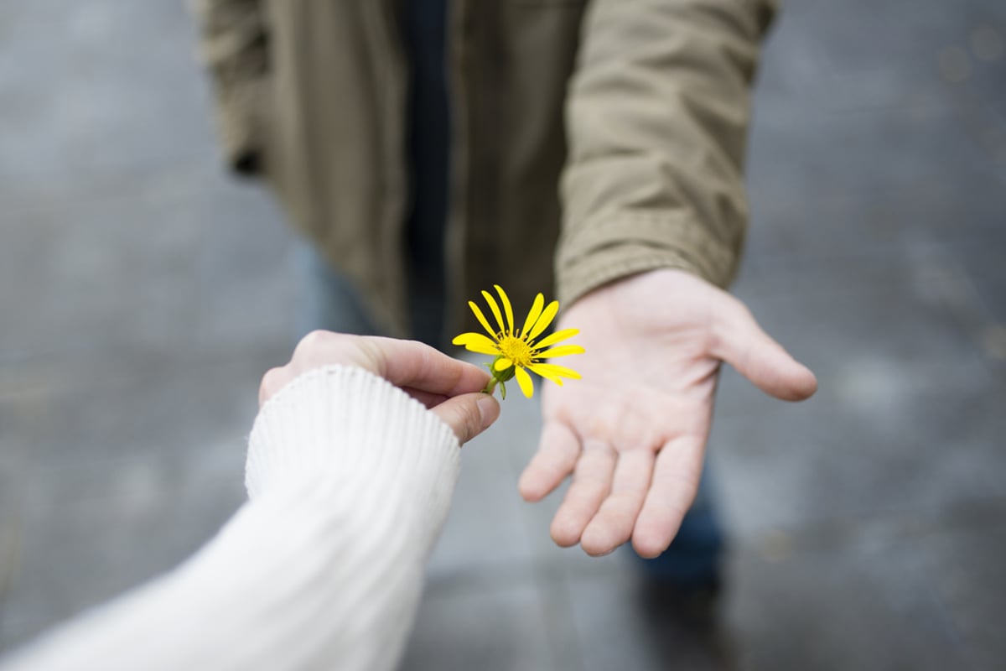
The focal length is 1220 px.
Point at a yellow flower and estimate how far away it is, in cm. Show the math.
Position in the image: (520, 344)
Opposite edges: (468, 305), (578, 373)
Size in the image = √((578 - 468)² + (373 - 305)²) = 129 px
Physical size ≈ 6.5 cm
Distance = focal length × physical size / size in the image = 1220 × 6.5 / 129 = 61.5 cm
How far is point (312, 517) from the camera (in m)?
0.52
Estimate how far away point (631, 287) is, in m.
0.77
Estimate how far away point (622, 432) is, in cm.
73.0
